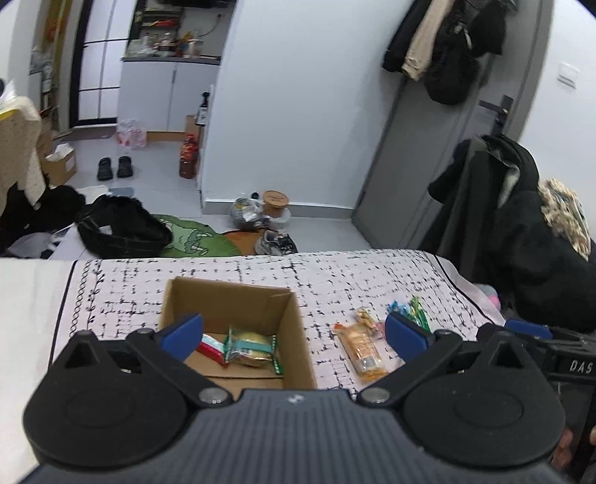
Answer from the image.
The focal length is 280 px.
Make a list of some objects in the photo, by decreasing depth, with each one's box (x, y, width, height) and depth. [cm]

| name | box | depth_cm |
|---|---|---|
| black slipper | [117, 156, 16, 22] | 149.9 |
| black slipper | [97, 157, 16, 24] | 141.7 |
| green dinosaur mat | [154, 214, 87, 44] | 123.2 |
| gray sneaker | [255, 230, 43, 26] | 117.8 |
| black bag | [424, 1, 55, 104] | 88.0 |
| black bag | [76, 195, 96, 64] | 82.8 |
| green packet | [410, 296, 20, 36] | 45.3 |
| orange snack package | [334, 323, 55, 60] | 38.2 |
| brown cardboard box | [159, 278, 157, 120] | 35.5 |
| green packet | [225, 327, 58, 48] | 33.8 |
| red and white package | [196, 334, 32, 33] | 32.9 |

